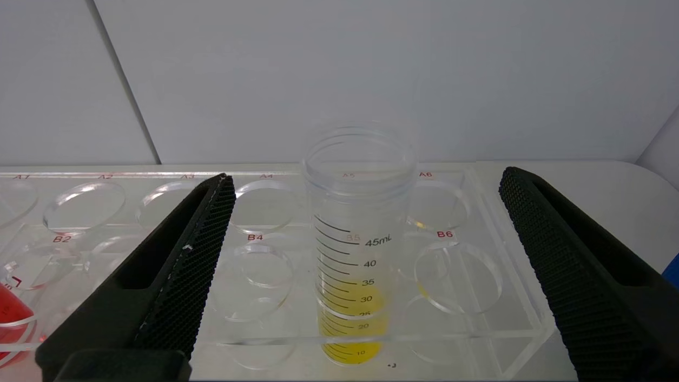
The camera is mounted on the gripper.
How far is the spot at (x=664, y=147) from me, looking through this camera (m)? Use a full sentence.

The distance between the lens and the spot at (x=664, y=147) is 0.277 metres.

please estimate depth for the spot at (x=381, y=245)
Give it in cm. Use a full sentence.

Along the camera's viewing axis, the spot at (x=381, y=245) is 9.4 centimetres out.

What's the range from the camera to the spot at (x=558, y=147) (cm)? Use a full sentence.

From where the picture was taken, the spot at (x=558, y=147) is about 28.6 centimetres away.

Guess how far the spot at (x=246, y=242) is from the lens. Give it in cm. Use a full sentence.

The spot at (x=246, y=242) has a depth from the camera of 21.0 centimetres.

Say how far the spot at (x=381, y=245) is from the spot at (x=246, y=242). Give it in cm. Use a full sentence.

Between the spot at (x=381, y=245) and the spot at (x=246, y=242), the distance is 13.4 centimetres.

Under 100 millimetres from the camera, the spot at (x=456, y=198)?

no

